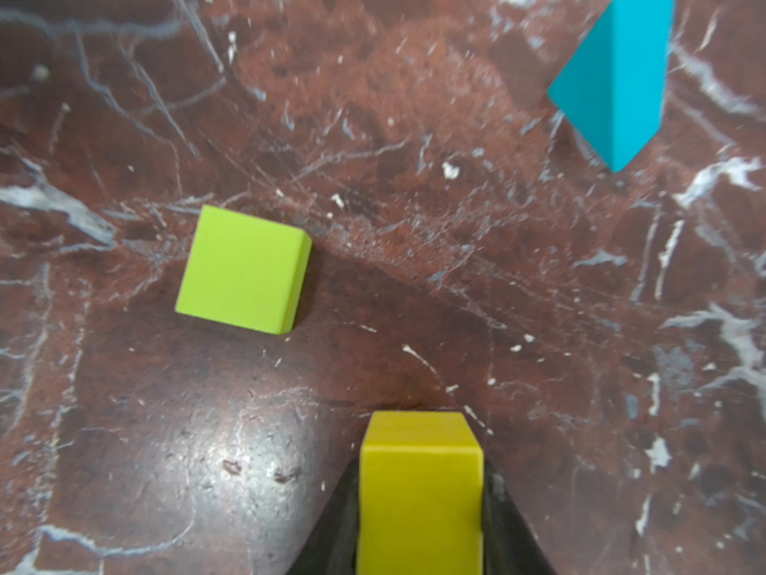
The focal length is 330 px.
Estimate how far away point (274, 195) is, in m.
0.113
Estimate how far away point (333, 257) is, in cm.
11.4
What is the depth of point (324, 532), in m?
0.067
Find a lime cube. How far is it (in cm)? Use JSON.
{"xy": [243, 269], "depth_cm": 9.6}
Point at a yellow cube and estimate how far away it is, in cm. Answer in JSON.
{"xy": [420, 502], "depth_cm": 8.0}
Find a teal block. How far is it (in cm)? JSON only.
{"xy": [614, 84], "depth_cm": 10.4}
